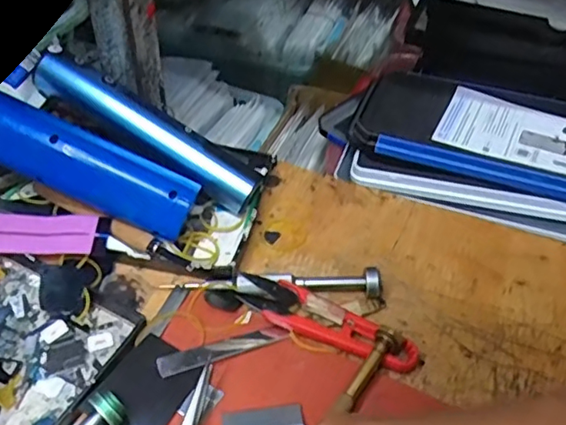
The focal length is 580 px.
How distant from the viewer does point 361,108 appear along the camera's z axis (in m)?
0.440

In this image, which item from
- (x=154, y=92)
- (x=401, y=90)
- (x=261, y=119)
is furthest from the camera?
(x=261, y=119)

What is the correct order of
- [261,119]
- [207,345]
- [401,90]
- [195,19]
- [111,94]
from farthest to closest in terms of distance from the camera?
[195,19]
[261,119]
[401,90]
[111,94]
[207,345]

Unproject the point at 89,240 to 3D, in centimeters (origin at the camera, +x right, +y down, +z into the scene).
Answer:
(-11.0, 1.6, 33.1)

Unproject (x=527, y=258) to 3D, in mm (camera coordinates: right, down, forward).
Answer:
(149, 28, 356)

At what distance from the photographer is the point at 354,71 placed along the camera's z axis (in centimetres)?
63.4

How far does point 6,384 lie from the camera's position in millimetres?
286

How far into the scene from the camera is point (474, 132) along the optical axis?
1.365ft

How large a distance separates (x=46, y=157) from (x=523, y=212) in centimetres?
30.6

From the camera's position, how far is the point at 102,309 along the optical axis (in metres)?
0.315

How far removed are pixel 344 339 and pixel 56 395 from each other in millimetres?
145

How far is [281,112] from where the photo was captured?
1.993 ft

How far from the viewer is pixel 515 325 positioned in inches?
12.73

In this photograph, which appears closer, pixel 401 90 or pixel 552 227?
pixel 552 227

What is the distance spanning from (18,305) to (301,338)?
154 mm

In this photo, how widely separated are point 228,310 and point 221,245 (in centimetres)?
4.7

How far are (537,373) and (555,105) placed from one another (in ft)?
0.708

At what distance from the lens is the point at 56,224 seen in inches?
13.28

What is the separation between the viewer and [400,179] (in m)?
0.408

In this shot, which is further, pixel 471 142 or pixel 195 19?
pixel 195 19

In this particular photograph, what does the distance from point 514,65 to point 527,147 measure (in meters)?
0.068

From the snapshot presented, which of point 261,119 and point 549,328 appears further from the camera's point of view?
point 261,119

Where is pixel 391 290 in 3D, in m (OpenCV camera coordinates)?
(0.063, 0.045, 0.338)
